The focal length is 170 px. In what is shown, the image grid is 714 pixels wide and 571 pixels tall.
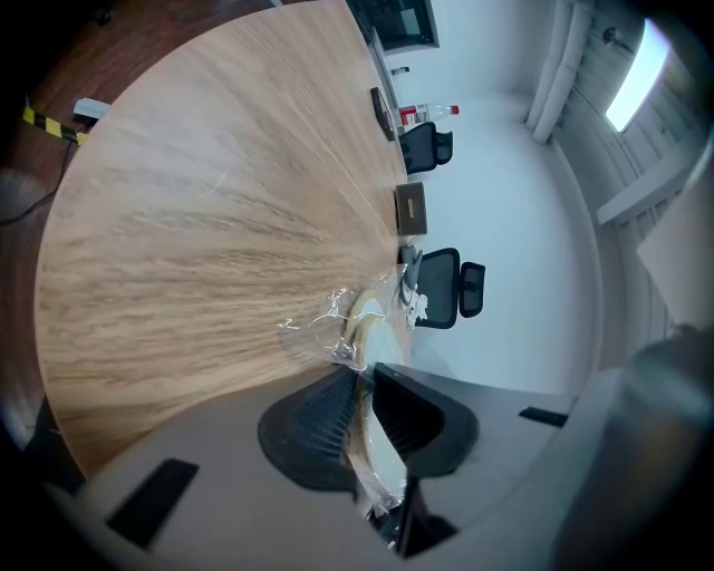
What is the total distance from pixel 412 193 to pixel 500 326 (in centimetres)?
150.9

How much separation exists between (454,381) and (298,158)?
0.15m

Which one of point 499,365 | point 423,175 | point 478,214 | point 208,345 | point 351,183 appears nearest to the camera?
point 208,345

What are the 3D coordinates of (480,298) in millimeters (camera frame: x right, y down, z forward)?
(774, 95, 941)

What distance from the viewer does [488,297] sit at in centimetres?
125.9

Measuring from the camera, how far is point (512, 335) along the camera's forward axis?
1.14 metres

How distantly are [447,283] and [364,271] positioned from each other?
38.01 inches

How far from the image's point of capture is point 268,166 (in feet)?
0.20

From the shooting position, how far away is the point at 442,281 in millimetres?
972

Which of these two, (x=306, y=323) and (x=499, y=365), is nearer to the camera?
(x=306, y=323)

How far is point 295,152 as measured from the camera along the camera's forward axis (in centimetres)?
7.4

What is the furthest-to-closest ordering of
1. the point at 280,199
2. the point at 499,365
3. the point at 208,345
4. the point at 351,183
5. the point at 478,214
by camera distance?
the point at 478,214, the point at 499,365, the point at 351,183, the point at 280,199, the point at 208,345

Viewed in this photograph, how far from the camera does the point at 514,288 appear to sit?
46.03 inches

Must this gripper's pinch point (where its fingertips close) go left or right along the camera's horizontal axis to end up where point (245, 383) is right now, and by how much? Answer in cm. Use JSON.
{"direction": "left", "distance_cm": 5.3}

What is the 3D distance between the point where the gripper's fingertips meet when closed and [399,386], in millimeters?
34

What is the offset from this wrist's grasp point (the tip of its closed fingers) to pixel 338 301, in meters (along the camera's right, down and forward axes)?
(-0.024, -0.039, 0.019)

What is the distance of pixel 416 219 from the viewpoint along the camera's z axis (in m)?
0.36

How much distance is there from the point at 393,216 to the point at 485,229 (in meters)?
1.50

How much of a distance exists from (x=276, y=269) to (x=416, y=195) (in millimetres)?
374

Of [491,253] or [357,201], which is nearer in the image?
[357,201]

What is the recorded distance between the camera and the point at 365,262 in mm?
173

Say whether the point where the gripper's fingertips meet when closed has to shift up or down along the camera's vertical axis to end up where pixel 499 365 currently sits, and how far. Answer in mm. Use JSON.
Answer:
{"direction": "down", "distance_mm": 674}

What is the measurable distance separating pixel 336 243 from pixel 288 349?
76mm

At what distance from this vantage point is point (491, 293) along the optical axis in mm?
1250

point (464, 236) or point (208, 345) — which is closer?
point (208, 345)

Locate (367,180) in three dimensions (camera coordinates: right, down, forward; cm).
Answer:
(1.0, -12.6, 18.7)

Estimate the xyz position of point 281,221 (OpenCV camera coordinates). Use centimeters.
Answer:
(-3.5, -2.8, 7.0)
